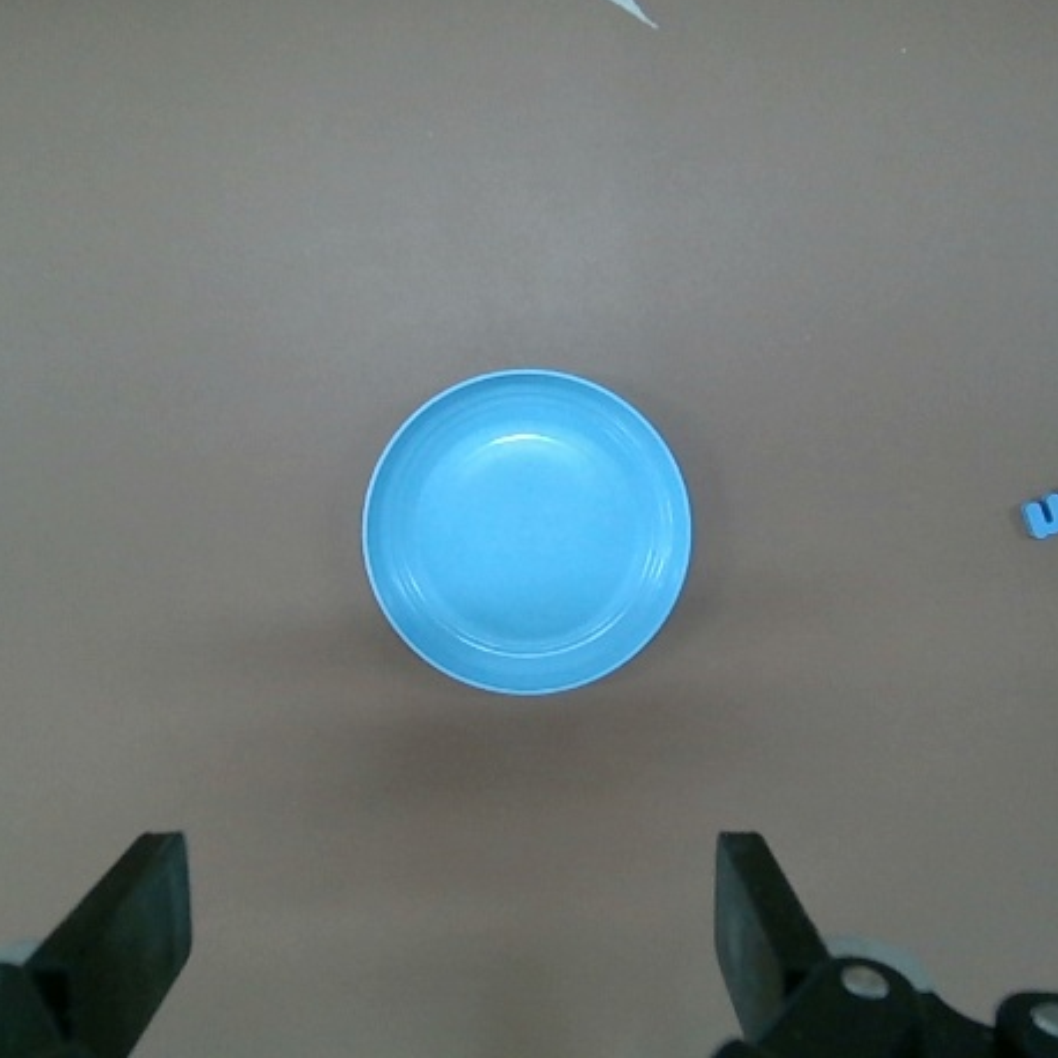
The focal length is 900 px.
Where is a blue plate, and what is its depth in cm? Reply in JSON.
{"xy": [527, 502], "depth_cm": 55.4}
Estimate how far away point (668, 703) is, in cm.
57.3
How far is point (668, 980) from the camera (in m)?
0.596
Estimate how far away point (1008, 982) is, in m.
0.597
